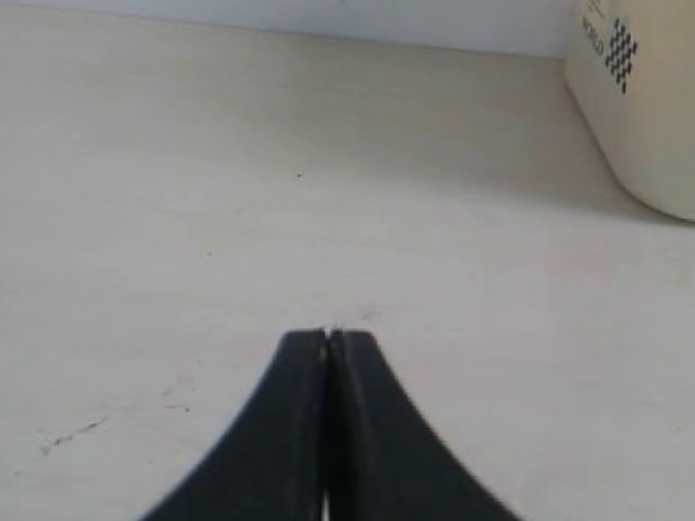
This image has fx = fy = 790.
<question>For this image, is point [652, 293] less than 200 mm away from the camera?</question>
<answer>No</answer>
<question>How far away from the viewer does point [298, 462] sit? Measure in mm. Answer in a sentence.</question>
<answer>From the lens, point [298, 462] is about 83 mm away.</answer>
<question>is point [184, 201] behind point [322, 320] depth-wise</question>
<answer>Yes</answer>
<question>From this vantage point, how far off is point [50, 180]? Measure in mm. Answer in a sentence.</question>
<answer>Judging by eye, point [50, 180] is 470 mm from the camera.</answer>
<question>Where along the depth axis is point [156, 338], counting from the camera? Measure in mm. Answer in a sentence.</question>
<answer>The z-distance from the camera to point [156, 338] is 379 mm.</answer>
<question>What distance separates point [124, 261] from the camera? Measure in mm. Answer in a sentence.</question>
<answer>The camera sees point [124, 261] at a depth of 420 mm.</answer>
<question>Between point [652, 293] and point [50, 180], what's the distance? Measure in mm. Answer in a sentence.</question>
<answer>The straight-line distance between point [652, 293] and point [50, 180] is 350 mm.</answer>
